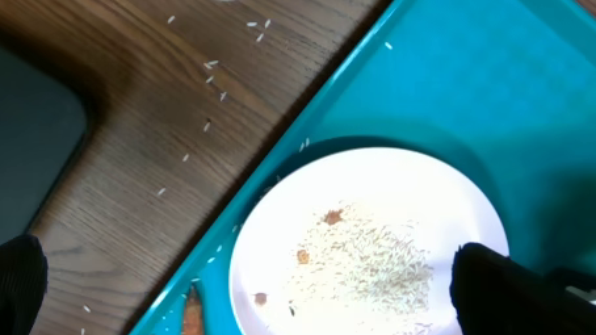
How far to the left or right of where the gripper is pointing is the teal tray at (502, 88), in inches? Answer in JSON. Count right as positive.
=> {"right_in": 7}
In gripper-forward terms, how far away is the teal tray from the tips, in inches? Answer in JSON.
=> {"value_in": 7}
